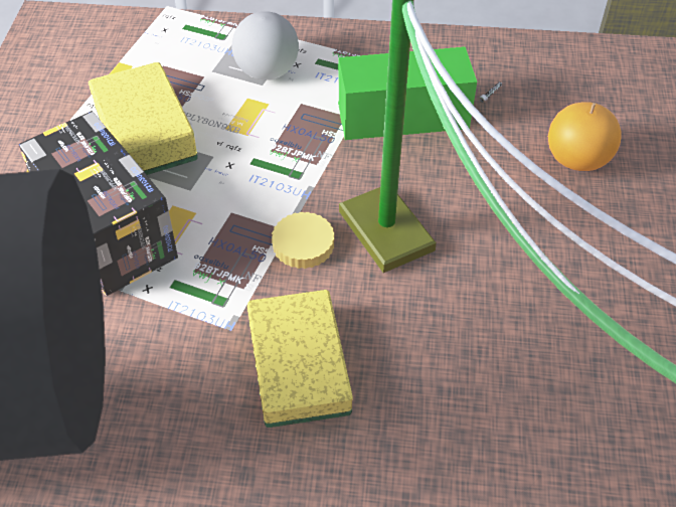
[request] Which is at a greater distance from the camera, point x=264, y=0 or the ball at x=265, y=45?
[reply] Point x=264, y=0 is deeper.
[request] Which object, the block at x=419, y=111 or the sponge at x=299, y=359, has more distance to the camera?
[reply] The block is the more distant one.
[request] What distance separates the cap at x=303, y=239 from the camera in centimeters?
[reply] That's 77.9 cm.
[request] How distant is the cap at x=303, y=239 from the sponge at x=299, y=359 in centimeters?
[reply] About 12.9 cm, straight-line.
